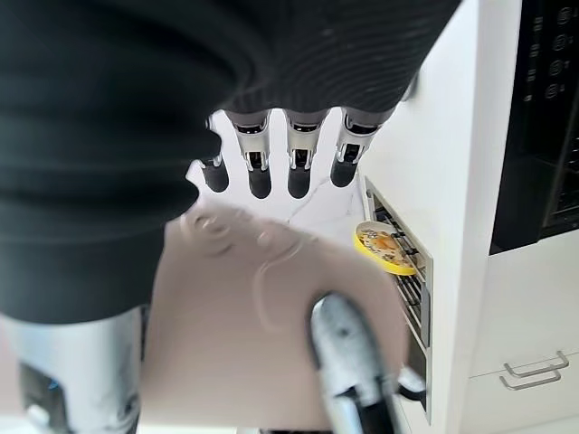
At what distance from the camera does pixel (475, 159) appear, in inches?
12.8 inches

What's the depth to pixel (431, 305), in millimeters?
555 millimeters

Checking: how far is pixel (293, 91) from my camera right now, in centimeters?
7.6 centimeters

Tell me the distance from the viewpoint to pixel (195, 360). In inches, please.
3.9 inches

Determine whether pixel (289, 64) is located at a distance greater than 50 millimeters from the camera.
yes

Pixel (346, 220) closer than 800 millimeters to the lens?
no

